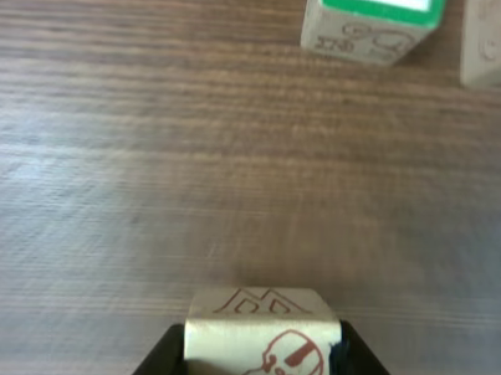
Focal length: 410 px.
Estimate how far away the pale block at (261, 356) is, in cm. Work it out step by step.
True span ~ 2.8 cm
Opposite edges: (184, 356), (328, 356)
Span in the image = 328 - 184 = 144 px
Distance from the camera = focal length * true span / span in the image = 410 * 2.8 / 144 = 8.0 cm
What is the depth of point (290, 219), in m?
0.13
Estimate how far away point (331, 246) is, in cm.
12.9
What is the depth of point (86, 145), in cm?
12.5
